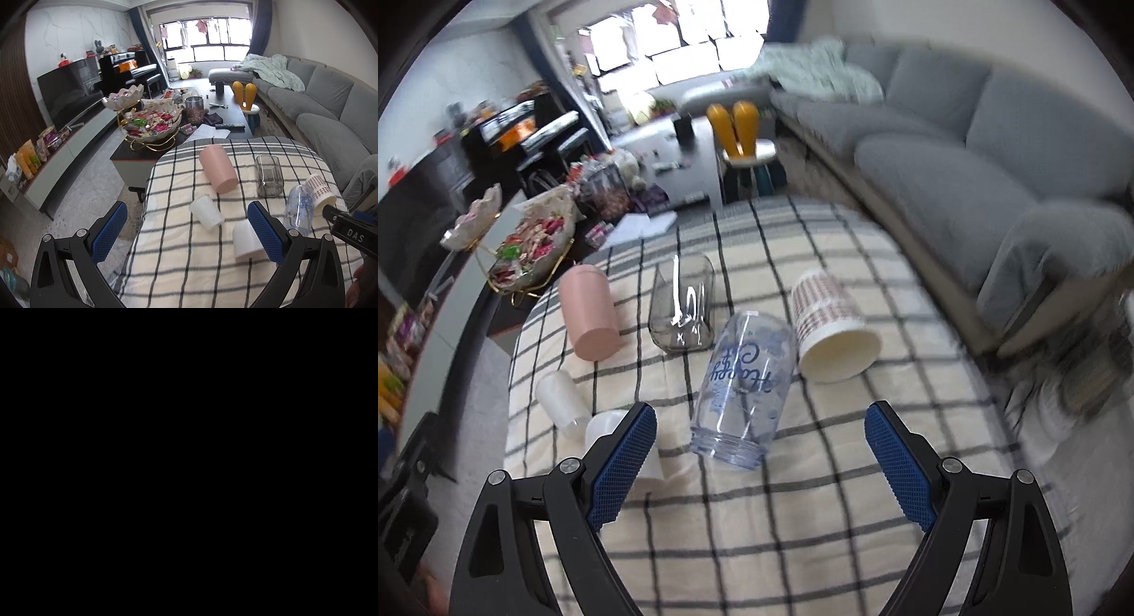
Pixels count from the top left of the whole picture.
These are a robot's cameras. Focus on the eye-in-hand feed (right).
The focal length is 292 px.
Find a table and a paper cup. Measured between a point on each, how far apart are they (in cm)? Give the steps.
Table: pixel (804, 545), depth ~ 18.4 cm
Paper cup: pixel (830, 332), depth ~ 21.6 cm
Offset across the image ~ 17.1 cm
Depth offset = 21.6 - 18.4 = 3.2 cm
Straight-line distance = sqrt(offset across the image**2 + depth offset**2) = sqrt(17.1**2 + 3.2**2) = 17.4 cm
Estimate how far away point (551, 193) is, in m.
0.584
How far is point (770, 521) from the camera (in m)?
0.199
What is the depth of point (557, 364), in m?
0.315
